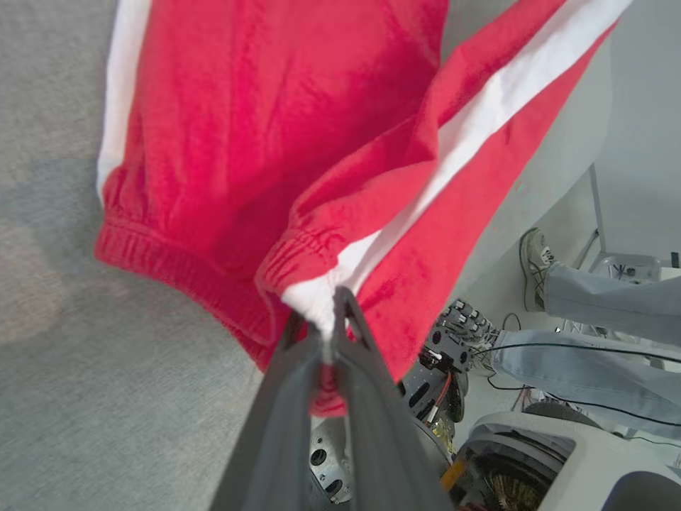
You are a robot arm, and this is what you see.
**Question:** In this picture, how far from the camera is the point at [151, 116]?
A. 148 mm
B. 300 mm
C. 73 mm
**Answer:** A

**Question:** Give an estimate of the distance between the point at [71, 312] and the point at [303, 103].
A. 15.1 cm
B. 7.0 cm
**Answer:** A

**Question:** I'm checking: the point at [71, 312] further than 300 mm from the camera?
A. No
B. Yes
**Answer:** A

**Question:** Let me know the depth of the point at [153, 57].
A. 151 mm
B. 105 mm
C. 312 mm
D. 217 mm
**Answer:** A

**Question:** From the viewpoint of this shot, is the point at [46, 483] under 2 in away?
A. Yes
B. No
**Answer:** B

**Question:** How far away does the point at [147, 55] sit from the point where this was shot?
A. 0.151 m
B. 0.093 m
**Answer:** A

